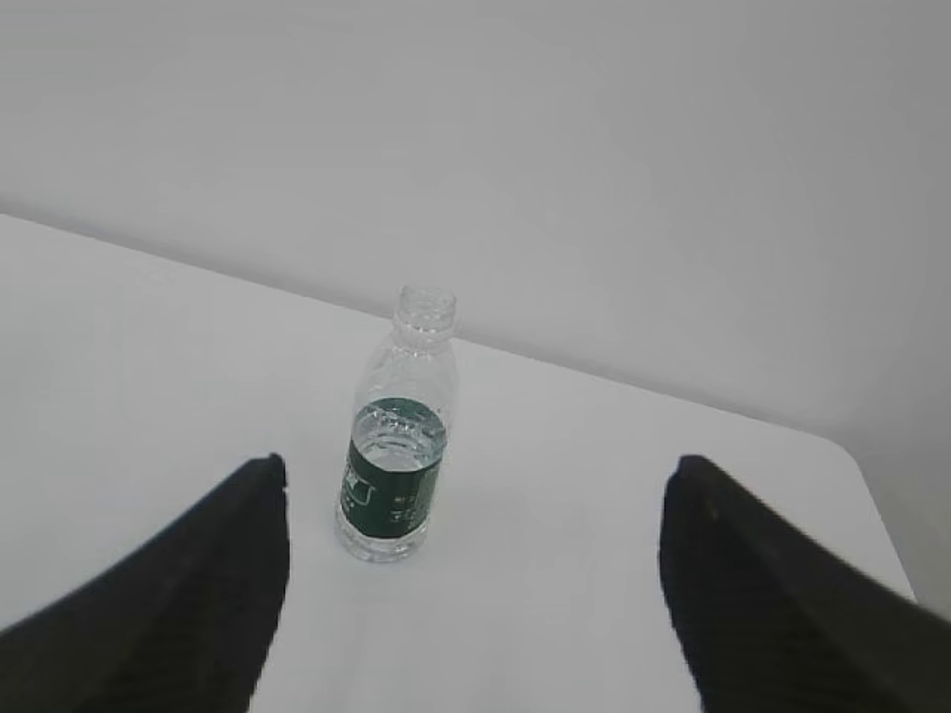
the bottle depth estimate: 39 cm
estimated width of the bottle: 5 cm
